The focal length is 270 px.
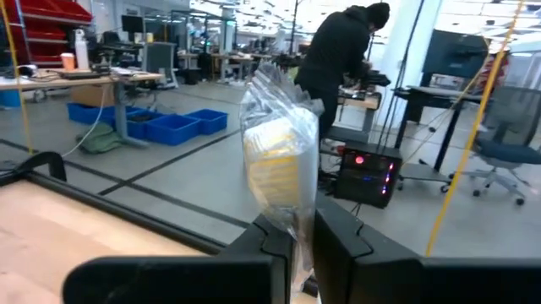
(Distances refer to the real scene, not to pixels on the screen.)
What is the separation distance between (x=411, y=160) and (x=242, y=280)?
11.727 ft

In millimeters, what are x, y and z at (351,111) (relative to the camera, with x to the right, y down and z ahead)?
(839, -446, 2895)

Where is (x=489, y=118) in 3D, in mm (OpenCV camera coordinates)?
(2399, -382, 2993)

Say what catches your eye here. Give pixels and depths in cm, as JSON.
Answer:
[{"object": "wrapped toothbrush", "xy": [275, 170], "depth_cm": 7.9}]

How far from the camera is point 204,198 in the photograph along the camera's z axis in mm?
2188

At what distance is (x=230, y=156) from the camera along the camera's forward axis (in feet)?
9.914

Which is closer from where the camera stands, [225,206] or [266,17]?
[225,206]

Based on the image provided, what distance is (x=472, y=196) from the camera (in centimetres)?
284.6

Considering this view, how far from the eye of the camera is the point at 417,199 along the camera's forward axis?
261.5 cm

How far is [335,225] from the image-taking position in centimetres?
7.4

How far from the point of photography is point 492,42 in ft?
7.381

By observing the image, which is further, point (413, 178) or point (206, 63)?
point (206, 63)

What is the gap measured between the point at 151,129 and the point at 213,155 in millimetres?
778

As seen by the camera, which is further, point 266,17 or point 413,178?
point 266,17

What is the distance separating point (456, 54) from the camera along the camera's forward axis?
2353mm

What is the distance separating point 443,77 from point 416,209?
1250mm

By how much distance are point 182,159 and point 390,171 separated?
6.534 feet

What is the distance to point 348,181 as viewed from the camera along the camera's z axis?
7.986 feet
